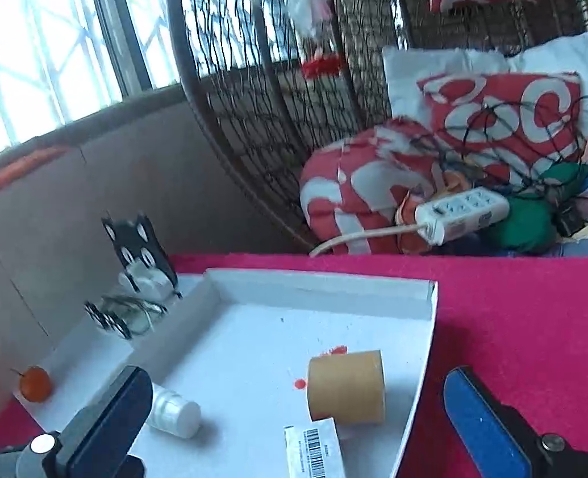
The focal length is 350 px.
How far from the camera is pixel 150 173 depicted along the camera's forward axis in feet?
1.925

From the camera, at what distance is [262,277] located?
36.1 cm

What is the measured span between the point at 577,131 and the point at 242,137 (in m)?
0.661

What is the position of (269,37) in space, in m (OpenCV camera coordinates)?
(-0.048, -0.395, 0.601)

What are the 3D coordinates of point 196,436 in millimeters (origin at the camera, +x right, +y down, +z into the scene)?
(-79, 157, 241)

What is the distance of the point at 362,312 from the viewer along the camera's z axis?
0.318 m

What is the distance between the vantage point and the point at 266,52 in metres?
0.601

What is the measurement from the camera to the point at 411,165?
1.662ft

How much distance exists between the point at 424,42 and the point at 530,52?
283 mm

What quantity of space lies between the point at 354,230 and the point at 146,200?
0.374 m

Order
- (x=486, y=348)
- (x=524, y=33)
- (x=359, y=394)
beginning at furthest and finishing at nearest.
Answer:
(x=524, y=33)
(x=486, y=348)
(x=359, y=394)

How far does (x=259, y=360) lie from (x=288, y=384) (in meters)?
0.043

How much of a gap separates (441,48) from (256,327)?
841 mm

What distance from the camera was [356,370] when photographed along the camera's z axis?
8.18 inches

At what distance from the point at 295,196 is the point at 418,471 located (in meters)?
0.410

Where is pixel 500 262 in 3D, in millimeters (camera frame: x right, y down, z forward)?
(218, 21, 323)

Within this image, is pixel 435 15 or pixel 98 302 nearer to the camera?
pixel 98 302

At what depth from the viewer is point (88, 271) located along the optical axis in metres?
0.471

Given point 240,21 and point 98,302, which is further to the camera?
point 240,21

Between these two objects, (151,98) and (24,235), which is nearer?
(24,235)

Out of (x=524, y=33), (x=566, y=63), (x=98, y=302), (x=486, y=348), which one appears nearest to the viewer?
(x=486, y=348)

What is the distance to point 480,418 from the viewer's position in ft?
0.248

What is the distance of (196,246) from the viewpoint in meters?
0.683
